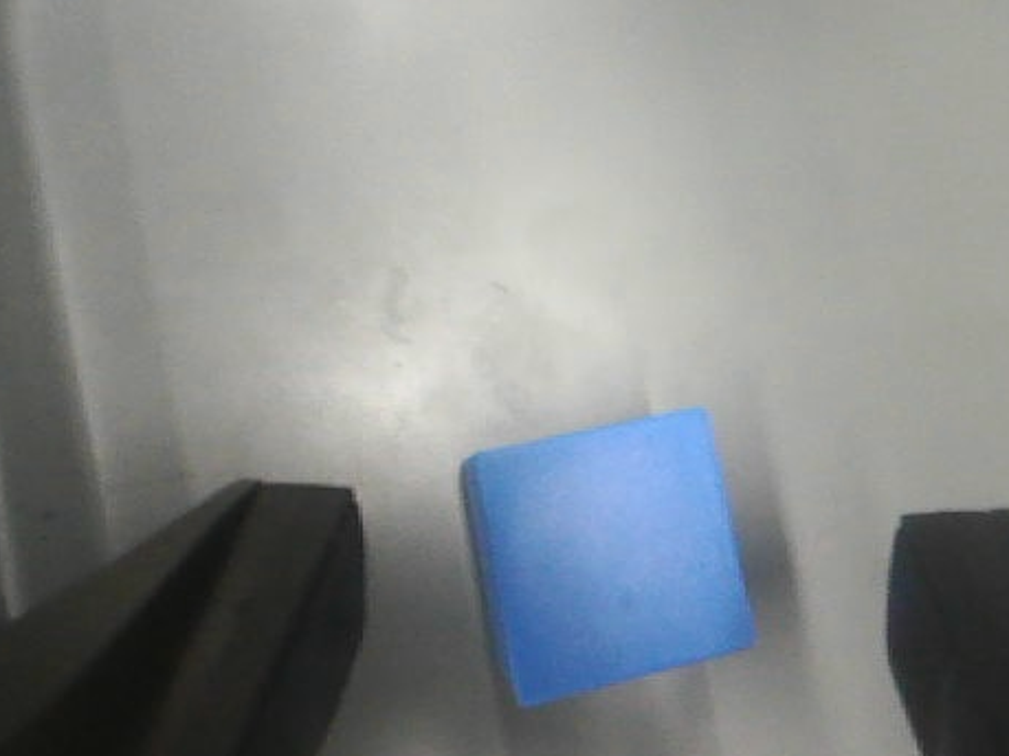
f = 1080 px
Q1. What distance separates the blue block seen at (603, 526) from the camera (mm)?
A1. I'd estimate 155 mm.

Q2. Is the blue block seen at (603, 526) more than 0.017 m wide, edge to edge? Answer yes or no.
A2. yes

